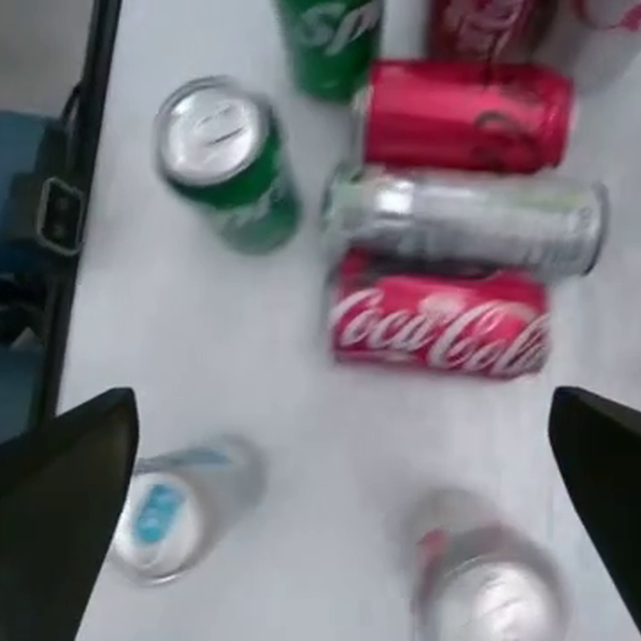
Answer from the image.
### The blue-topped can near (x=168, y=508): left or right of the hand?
Left.

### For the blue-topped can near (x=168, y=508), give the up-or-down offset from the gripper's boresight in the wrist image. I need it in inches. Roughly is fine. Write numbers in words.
Four inches down.

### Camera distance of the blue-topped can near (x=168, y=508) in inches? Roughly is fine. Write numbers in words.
Ten inches.

